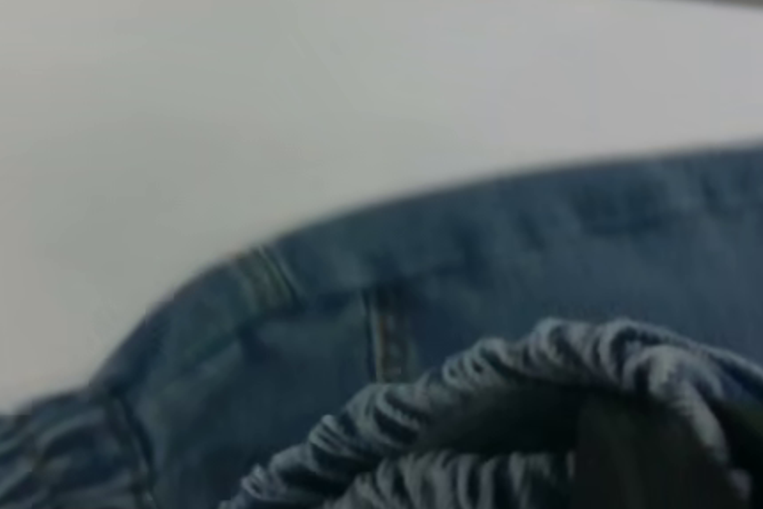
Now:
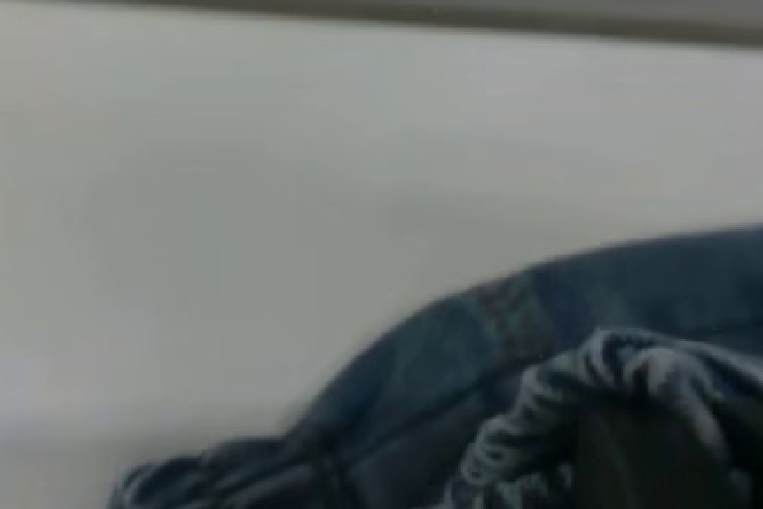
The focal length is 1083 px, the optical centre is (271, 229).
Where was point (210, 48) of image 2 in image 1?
out of view
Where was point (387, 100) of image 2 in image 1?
[169, 25]
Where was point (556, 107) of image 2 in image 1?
[308, 36]
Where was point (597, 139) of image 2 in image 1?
[339, 62]
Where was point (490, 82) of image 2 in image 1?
[255, 15]
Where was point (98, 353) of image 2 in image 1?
out of view
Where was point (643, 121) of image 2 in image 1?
[377, 49]
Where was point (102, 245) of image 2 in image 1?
out of view
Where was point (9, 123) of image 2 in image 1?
out of view
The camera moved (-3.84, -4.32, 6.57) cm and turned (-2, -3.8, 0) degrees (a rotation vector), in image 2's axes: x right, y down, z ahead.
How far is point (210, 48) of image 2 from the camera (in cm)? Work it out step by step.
In image 1: out of view, so can't triangulate
Depth by eye ≈ 27.1 cm
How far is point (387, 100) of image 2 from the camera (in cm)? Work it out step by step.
In image 1: (169, 25)
Lens distortion: small
Without the rotation = (169, 25) rotated by (2, 3.8, 0) degrees = (241, -14)
Disparity in x = 241 − 387 = -146 px
Pixels from centre = 241 − 271 = -30 px
Depth = (focal length × move right − pixels from centre × move ahead) ÷ disparity = (1083 × (-3.84) − (-30) × 6.57) ÷ (-146) = (-4158.72 − (-197.1)) ÷ (-146) = -3961.62 ÷ (-146) = 27.1 cm
